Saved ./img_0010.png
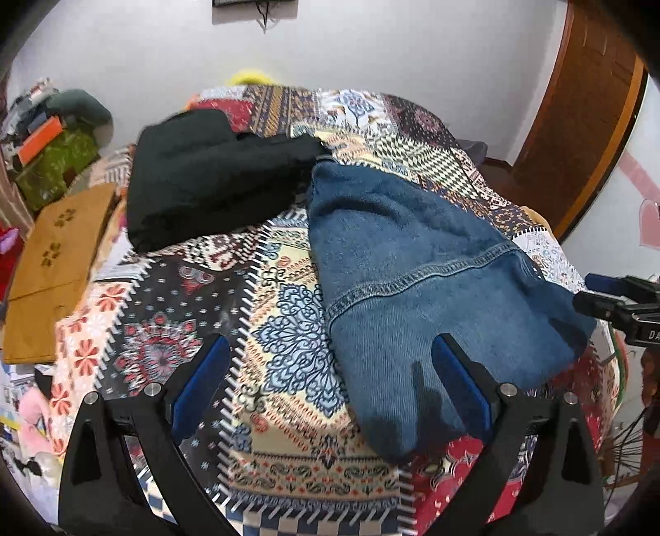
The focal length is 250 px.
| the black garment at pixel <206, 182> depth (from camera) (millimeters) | 245 |
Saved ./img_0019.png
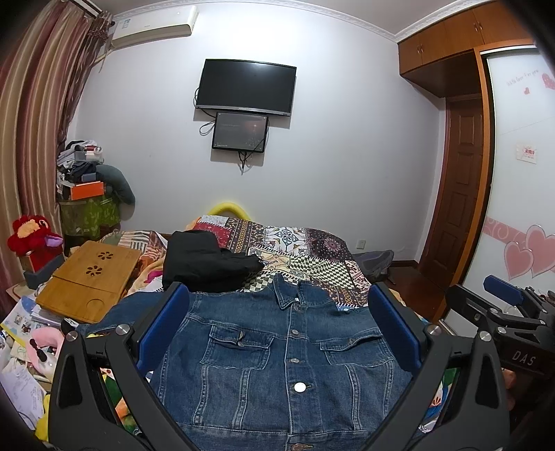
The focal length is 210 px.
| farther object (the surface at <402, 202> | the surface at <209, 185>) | surface at <402, 202> |
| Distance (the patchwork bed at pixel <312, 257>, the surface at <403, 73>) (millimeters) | 1983 |
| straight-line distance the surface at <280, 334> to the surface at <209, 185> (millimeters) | 1403 |
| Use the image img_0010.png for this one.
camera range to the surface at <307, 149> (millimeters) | 288 |
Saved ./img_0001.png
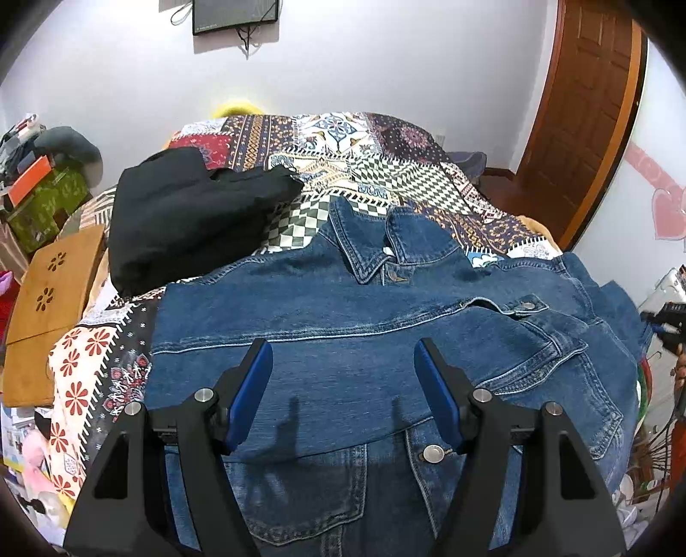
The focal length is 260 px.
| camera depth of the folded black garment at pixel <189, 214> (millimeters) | 251 |
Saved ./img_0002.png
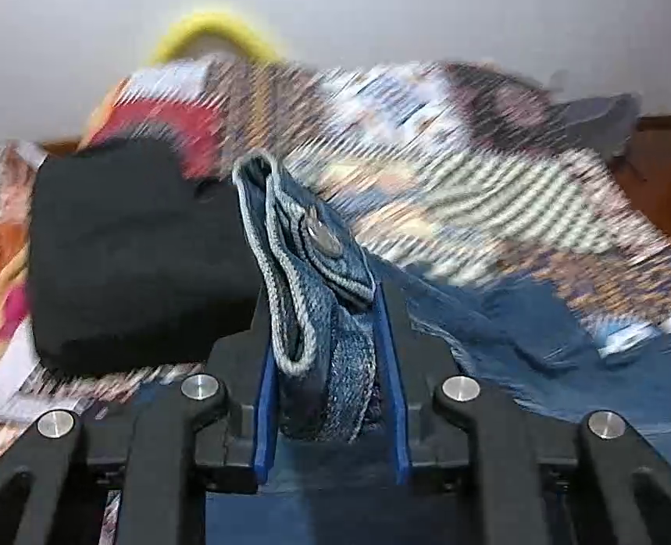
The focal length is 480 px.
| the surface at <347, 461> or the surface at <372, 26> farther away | surface at <372, 26> |
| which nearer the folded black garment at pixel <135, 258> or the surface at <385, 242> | folded black garment at pixel <135, 258> |
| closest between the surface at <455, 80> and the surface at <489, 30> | surface at <455, 80> |
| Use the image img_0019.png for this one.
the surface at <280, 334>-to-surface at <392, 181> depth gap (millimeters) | 1380 |
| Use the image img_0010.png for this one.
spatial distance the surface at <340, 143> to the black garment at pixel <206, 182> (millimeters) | 327 |
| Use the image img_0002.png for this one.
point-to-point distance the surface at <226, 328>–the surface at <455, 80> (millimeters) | 574 |
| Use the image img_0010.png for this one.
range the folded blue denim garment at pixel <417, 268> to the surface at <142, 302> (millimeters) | 268 |
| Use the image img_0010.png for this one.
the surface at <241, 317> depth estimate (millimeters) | 221 |
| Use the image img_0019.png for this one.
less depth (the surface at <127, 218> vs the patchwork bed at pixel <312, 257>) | patchwork bed at pixel <312, 257> |
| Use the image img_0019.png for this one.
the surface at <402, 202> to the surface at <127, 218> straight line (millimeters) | 2597 |
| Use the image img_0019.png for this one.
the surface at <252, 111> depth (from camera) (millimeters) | 1410 |
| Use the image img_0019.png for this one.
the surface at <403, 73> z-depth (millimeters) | 1404 |
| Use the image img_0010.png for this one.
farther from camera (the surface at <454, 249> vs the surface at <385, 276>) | surface at <454, 249> |
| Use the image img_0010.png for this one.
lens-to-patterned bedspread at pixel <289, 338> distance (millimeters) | 206 |
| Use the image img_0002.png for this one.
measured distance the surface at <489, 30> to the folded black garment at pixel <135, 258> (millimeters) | 1458 |
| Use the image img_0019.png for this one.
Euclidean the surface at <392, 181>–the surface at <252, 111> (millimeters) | 1387 |
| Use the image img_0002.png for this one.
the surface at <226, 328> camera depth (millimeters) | 358 |
